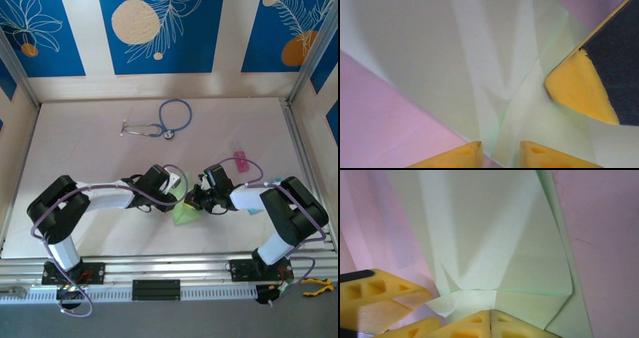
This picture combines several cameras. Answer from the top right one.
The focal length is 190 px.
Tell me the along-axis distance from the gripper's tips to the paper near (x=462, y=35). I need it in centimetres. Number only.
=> 3.4
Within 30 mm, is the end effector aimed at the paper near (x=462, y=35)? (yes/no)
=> No
